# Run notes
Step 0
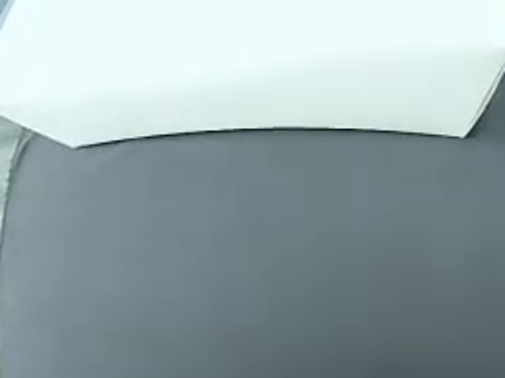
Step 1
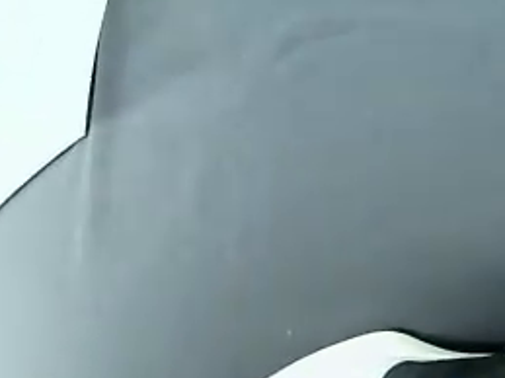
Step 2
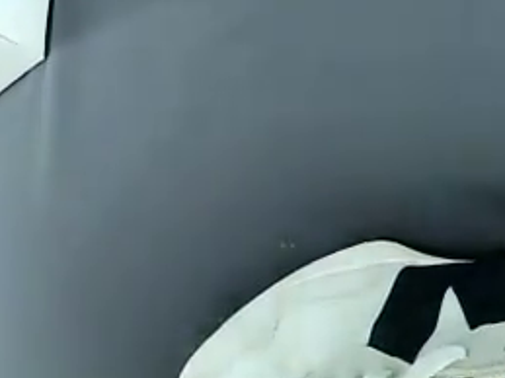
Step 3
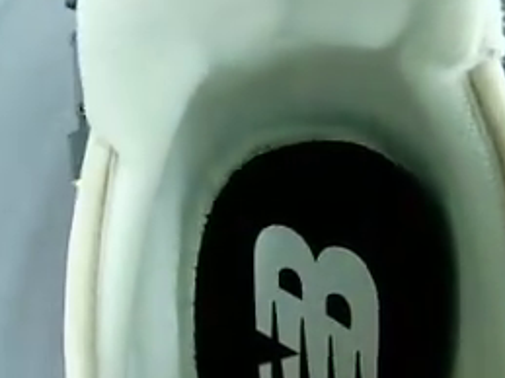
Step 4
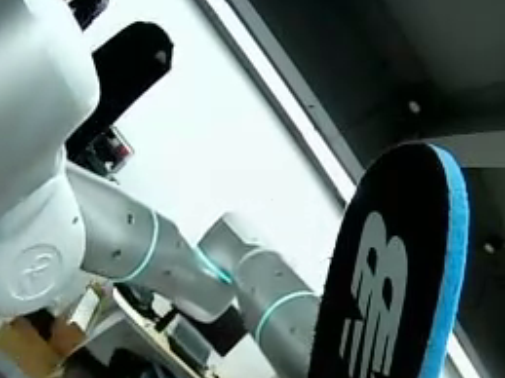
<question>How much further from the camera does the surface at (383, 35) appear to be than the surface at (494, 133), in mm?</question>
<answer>928 mm</answer>
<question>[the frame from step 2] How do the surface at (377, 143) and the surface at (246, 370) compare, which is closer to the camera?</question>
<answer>The surface at (246, 370)</answer>
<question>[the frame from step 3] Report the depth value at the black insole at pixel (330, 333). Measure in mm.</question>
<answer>88 mm</answer>
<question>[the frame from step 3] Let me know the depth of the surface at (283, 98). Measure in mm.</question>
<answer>81 mm</answer>
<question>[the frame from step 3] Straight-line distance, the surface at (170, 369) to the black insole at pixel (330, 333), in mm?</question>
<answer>37 mm</answer>
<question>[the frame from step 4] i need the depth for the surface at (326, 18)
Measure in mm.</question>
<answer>3102 mm</answer>
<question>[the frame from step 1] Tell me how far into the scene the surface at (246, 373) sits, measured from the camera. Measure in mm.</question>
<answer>206 mm</answer>
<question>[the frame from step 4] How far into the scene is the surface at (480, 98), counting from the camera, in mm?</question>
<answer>2518 mm</answer>
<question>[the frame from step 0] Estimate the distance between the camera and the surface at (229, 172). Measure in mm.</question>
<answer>341 mm</answer>
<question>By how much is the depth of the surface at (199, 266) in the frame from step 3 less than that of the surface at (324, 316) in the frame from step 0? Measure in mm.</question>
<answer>194 mm</answer>
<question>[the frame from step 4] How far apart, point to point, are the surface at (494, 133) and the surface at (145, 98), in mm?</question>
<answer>2443 mm</answer>
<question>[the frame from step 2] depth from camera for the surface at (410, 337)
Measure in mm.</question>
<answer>128 mm</answer>
